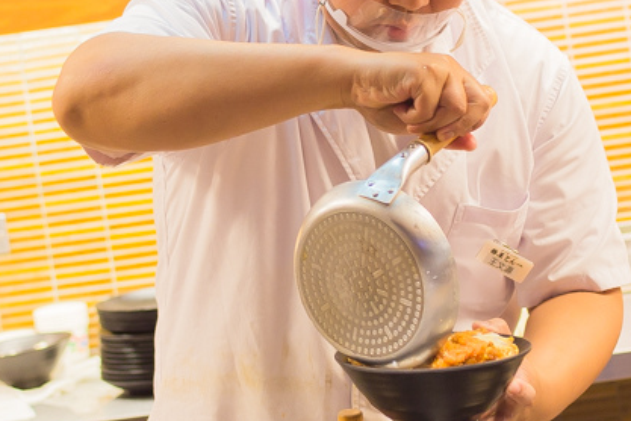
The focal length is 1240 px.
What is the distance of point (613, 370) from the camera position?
2444mm

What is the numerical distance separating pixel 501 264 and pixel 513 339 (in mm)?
133

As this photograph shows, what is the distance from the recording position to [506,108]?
5.01 feet

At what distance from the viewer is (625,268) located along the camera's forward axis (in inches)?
61.7

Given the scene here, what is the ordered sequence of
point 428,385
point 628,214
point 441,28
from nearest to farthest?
point 428,385, point 441,28, point 628,214

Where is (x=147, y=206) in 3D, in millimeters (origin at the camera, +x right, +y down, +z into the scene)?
(-422, -9, 3135)

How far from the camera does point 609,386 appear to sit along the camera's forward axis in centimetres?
307

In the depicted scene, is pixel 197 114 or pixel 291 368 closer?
pixel 197 114

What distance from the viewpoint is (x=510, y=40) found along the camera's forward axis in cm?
157

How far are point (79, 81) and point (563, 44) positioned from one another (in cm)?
204

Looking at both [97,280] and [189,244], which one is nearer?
[189,244]

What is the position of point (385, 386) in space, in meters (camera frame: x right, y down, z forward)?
(0.06, 0.16, 1.10)

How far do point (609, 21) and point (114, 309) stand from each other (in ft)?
4.64

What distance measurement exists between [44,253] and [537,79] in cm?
189

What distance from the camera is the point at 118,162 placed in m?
1.44

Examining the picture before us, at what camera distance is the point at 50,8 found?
2728 mm

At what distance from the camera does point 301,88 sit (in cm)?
117

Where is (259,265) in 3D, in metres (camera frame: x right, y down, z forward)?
(-0.07, 0.07, 1.49)

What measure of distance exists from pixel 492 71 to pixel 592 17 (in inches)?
64.6

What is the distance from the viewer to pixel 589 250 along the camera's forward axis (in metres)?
1.53

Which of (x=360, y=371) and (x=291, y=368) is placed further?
(x=291, y=368)

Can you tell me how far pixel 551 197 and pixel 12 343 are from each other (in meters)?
1.70

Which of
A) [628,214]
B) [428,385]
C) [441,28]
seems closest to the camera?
[428,385]
